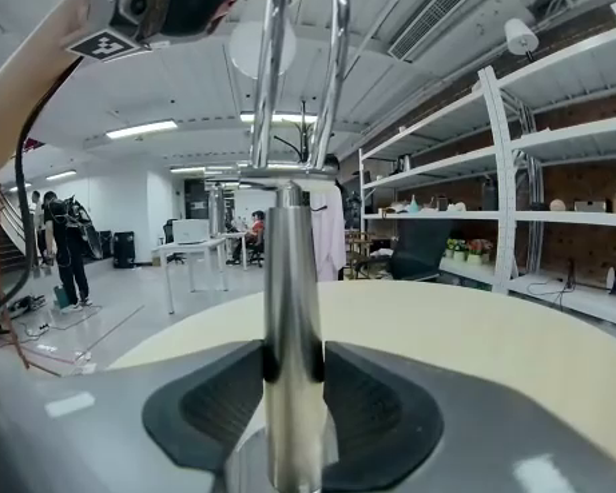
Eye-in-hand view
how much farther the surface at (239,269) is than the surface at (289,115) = 4.6 ft
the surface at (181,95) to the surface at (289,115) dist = 5.2 ft
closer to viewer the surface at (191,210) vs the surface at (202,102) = the surface at (202,102)
